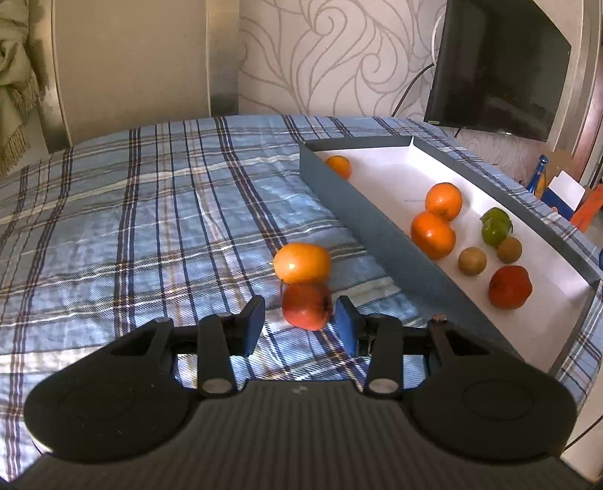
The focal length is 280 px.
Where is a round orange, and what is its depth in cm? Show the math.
Location: (298, 262)
Edge pixels: (273, 264), (330, 261)
Apparent span = √((330 - 273)² + (264 - 261)²) = 57 px
Physical span ≈ 3.8 cm
Distance from the camera = focal length × physical span / apparent span = 280 × 3.8 / 57 = 18.7 cm
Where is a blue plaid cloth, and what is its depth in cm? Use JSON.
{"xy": [135, 227], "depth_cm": 23.2}
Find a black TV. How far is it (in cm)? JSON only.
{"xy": [501, 68], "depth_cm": 56.9}
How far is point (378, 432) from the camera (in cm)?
4.5
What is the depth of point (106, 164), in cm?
30.3
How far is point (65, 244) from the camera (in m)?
0.20
